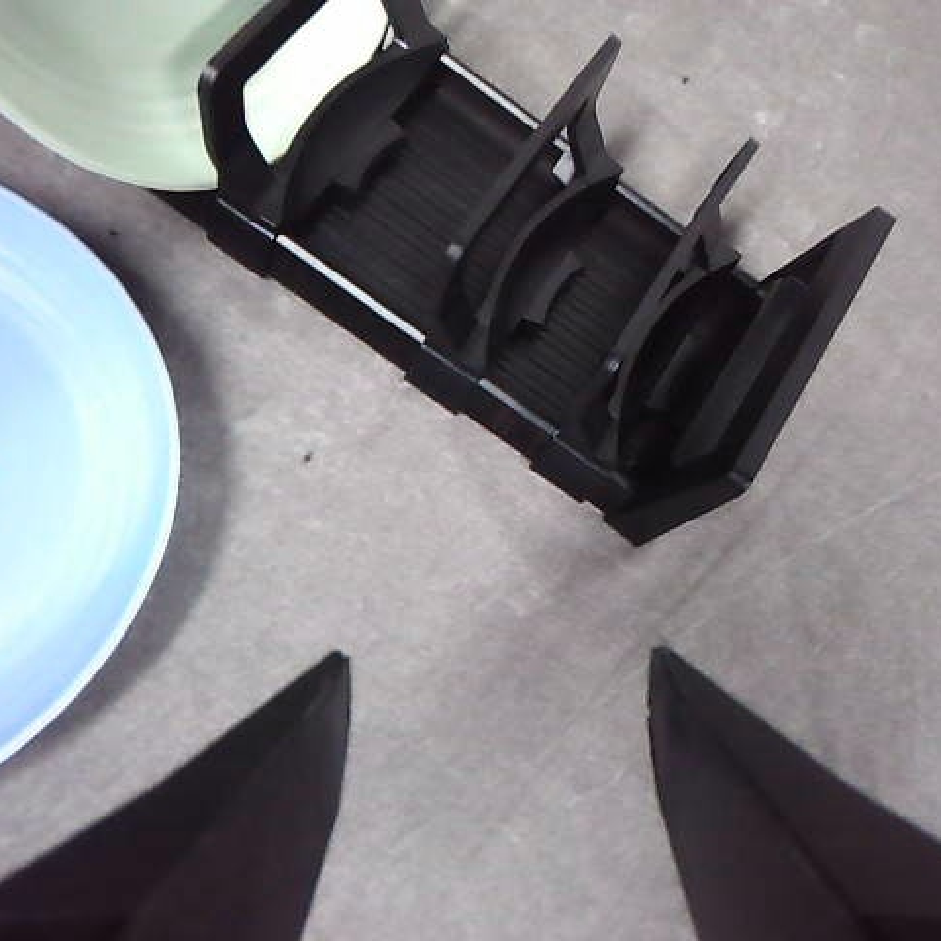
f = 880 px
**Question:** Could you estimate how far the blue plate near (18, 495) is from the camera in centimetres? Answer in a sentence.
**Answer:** The blue plate near (18, 495) lies at roughly 27.2 cm from the camera.

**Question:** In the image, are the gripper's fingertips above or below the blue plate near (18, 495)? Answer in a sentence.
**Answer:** The gripper's fingertips appear below the blue plate near (18, 495) in the image.

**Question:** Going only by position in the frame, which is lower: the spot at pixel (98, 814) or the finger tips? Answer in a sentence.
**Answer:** In the frame, the spot at pixel (98, 814) appears lower than the finger tips.

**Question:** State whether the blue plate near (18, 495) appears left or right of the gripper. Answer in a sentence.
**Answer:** To center on the blue plate near (18, 495), the arm must translate left.

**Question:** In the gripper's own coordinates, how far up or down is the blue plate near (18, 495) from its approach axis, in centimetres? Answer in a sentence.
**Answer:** The up/down move of the end effector in its own frame that lines it up with the blue plate near (18, 495) is 3.4 cm down.

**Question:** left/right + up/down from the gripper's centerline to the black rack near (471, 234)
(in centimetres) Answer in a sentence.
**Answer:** The horizontal and vertical correction to target the black rack near (471, 234) is 0.8 cm to the left and 4.3 cm up.

